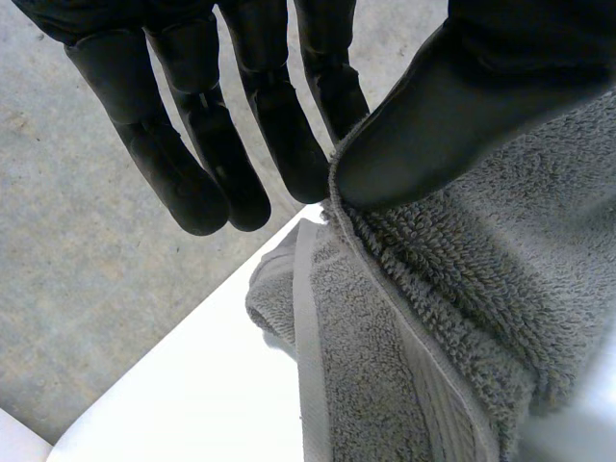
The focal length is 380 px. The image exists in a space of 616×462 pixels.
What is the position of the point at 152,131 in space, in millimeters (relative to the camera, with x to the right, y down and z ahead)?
(-51, -33, 122)

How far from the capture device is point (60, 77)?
594 mm

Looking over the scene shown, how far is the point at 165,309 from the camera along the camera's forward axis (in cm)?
66.6

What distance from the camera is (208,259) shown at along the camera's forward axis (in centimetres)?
68.8

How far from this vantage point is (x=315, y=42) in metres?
0.139

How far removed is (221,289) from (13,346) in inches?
13.02

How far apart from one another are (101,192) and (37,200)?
9.3 cm

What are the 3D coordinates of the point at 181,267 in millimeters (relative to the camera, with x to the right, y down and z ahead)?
(-227, 59, 673)

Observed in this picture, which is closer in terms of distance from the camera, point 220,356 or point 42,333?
point 220,356

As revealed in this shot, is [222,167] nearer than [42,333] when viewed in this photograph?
Yes

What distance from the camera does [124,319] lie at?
0.644 meters

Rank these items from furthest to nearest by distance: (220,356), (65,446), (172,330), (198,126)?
(172,330)
(65,446)
(220,356)
(198,126)

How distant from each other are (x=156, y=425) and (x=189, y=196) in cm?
33.7

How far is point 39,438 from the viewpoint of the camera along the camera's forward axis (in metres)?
0.588

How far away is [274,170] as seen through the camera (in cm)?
72.4

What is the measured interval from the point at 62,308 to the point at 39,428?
0.637 feet

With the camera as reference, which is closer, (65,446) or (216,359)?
(216,359)

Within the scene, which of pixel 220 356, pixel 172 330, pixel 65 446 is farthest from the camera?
pixel 172 330

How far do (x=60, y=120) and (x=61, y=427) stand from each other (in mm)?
499

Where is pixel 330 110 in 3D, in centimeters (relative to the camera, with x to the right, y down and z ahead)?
(0.8, -4.8, 14.7)

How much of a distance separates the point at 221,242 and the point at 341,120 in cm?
57.8

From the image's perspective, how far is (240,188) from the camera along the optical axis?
0.143m

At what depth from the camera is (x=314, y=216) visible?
0.662 metres
